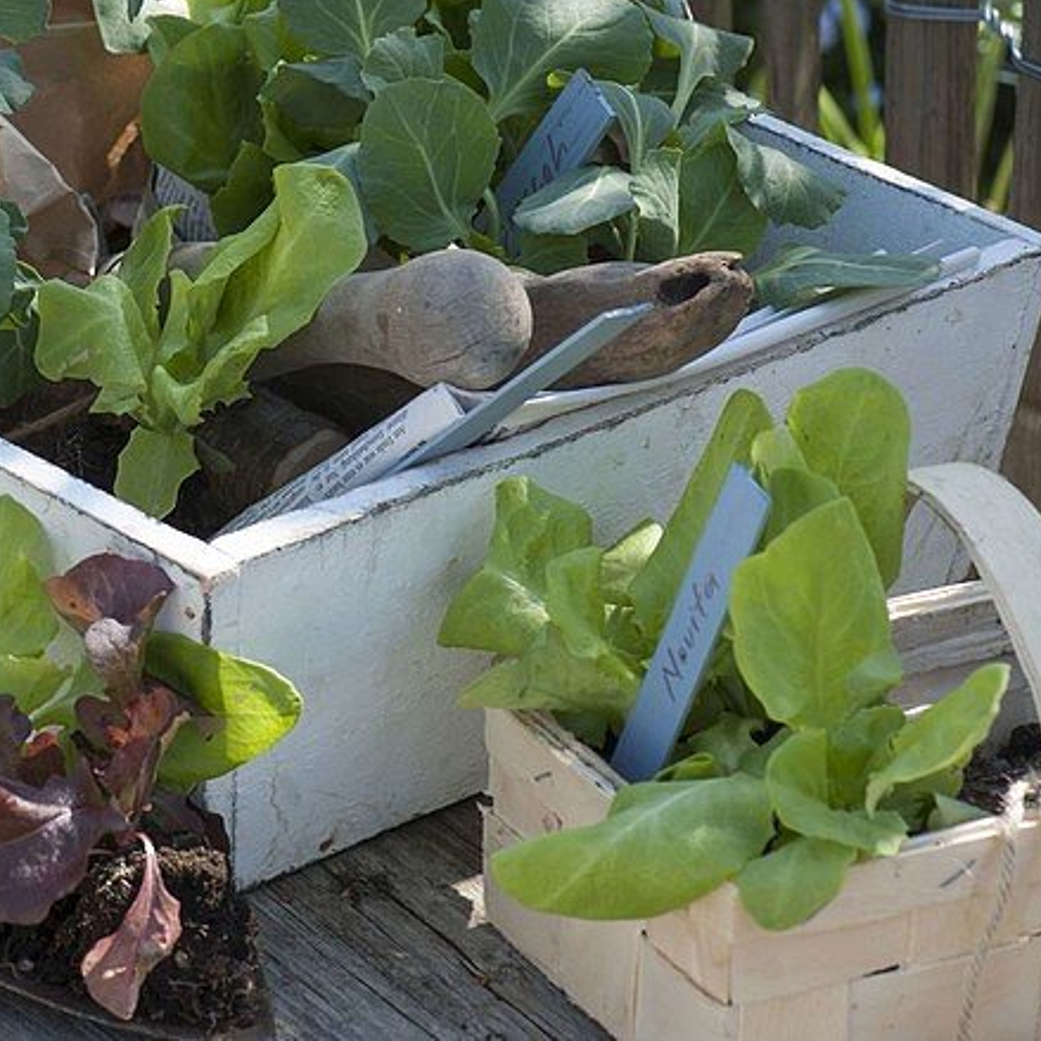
What distance is the lettuce seedling located at (764, 684) from the camera at?
1) 198.0 centimeters 2) 97.1 centimeters
Answer: 2) 97.1 centimeters
From where this photo was taken, how far away is the point at (522, 558)?
1) 226.7 centimeters 2) 336.7 centimeters 3) 152.6 centimeters 4) 102.7 centimeters
Answer: 4) 102.7 centimeters
Straight-line distance, the point at (470, 382) to the lettuce seedling located at (764, 684)?
1) 12.5 centimeters 2) 5.8 centimeters 3) 26.9 centimeters
Answer: 1) 12.5 centimeters
